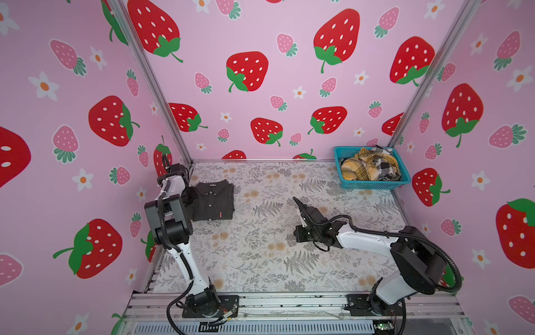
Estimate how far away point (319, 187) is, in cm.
111.1
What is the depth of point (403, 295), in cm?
55.8
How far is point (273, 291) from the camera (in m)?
0.794
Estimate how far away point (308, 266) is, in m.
0.851
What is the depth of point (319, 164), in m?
1.222
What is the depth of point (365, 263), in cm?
85.8
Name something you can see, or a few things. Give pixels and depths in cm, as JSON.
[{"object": "teal plastic basket", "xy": [340, 152], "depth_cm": 117.5}, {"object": "aluminium rail frame", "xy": [155, 313], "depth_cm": 73.6}, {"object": "yellow plaid shirt", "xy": [364, 165], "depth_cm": 108.0}]
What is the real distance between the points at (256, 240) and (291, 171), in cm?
45.6
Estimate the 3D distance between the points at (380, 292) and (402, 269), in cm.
22.6
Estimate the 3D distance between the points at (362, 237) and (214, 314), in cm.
58.3
